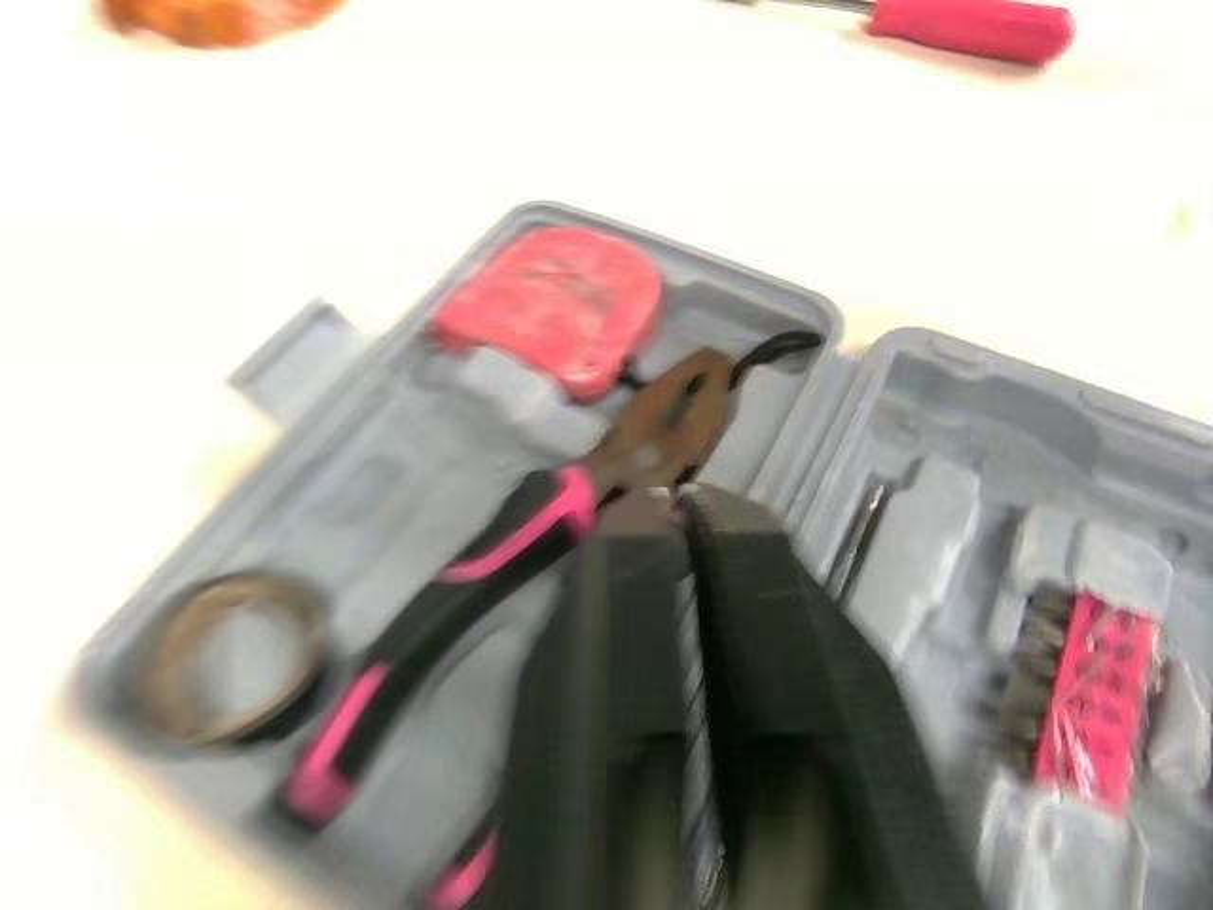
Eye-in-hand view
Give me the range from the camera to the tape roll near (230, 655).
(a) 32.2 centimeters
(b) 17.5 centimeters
(b) 17.5 centimeters
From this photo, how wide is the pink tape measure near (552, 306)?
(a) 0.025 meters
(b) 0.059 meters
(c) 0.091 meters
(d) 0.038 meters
(b) 0.059 meters
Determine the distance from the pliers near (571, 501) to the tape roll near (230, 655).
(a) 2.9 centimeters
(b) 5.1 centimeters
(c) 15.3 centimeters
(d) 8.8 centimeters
(d) 8.8 centimeters
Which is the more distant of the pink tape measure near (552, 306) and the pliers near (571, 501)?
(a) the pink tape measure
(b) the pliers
(a) the pink tape measure
